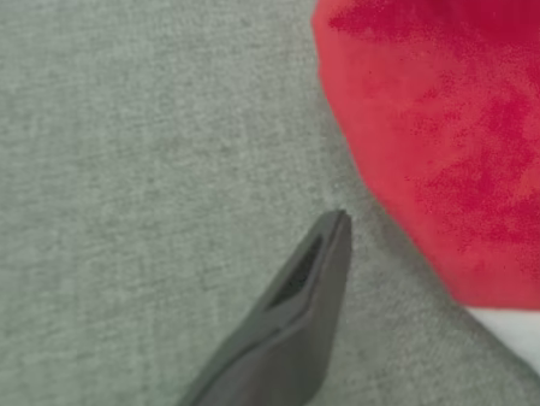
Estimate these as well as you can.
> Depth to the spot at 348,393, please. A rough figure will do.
around 10cm
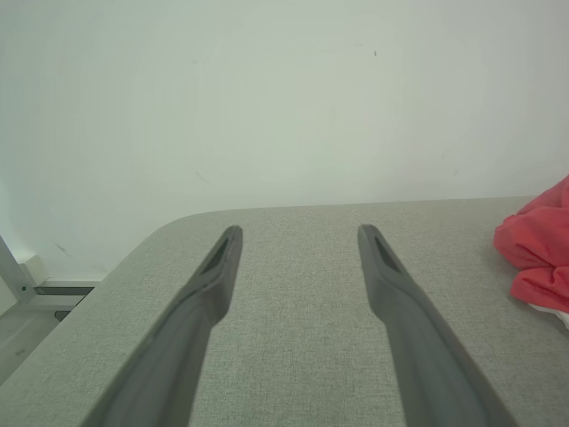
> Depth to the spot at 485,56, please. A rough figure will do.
around 53cm
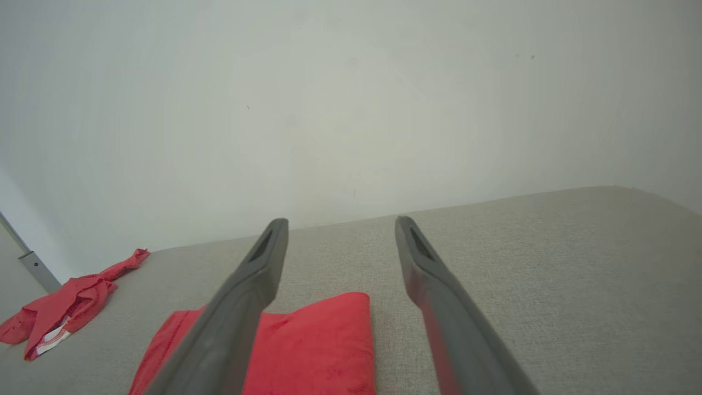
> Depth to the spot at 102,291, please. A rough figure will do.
around 45cm
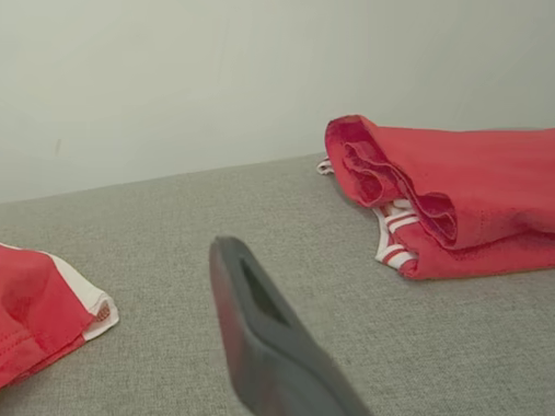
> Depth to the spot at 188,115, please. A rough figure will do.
around 62cm
